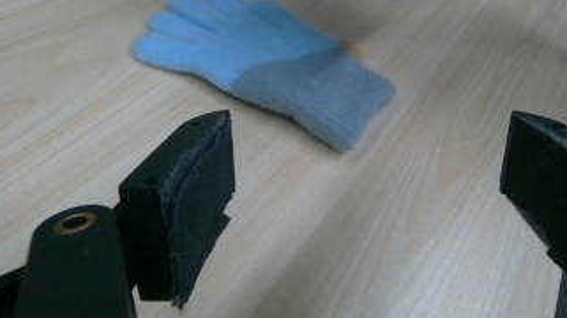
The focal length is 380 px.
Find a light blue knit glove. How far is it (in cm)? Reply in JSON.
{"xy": [226, 39], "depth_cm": 20.6}
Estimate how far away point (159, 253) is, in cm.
6.6
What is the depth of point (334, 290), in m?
0.148
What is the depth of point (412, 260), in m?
0.164
